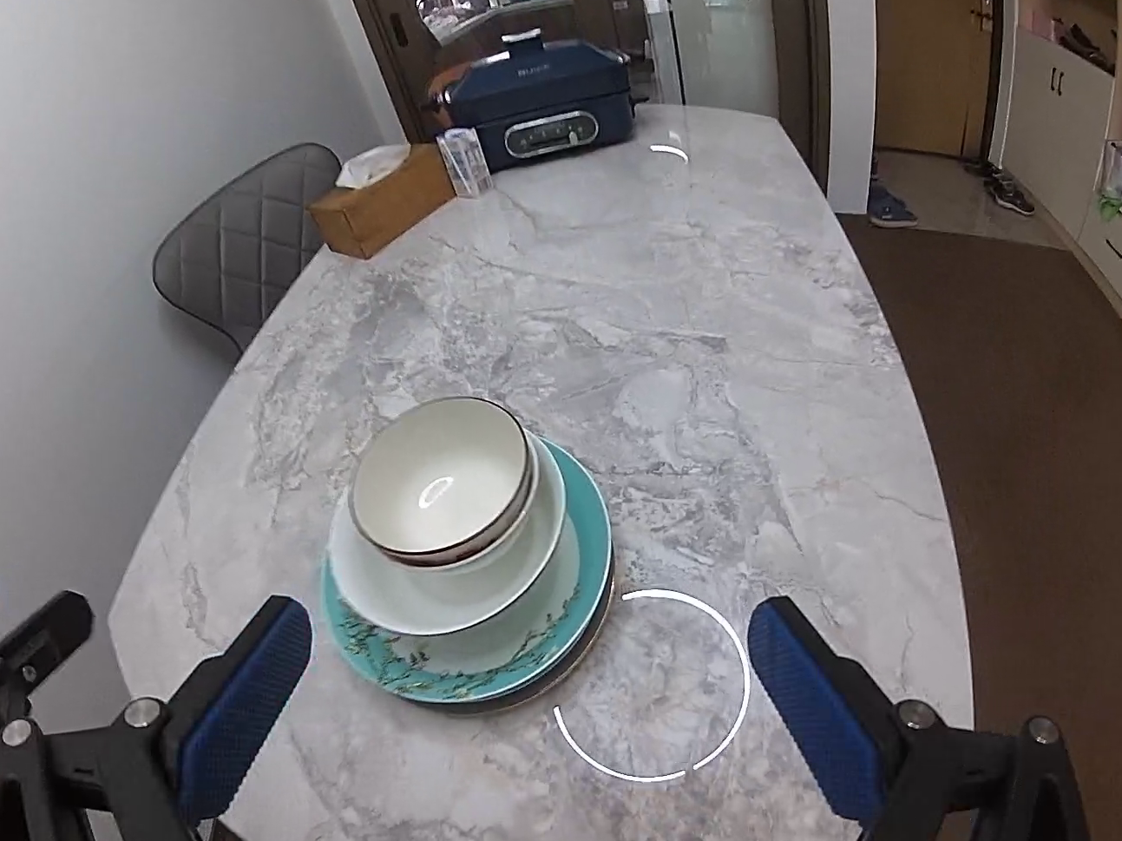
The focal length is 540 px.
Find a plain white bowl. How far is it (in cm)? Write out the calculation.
Location: (441, 482)
Edges: (371, 544), (516, 420)
Size in pixels = sqrt((516 - 371)^2 + (544 - 420)^2) = 191 px
Physical size ≈ 11.5 cm
Depth = focal length * physical size / size in pixels = 540 * 11.5 / 191 = 32.5 cm
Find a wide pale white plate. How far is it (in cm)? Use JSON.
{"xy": [407, 600], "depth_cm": 30.5}
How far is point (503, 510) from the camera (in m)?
0.292
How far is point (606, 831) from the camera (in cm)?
25.9
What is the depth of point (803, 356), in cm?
44.2
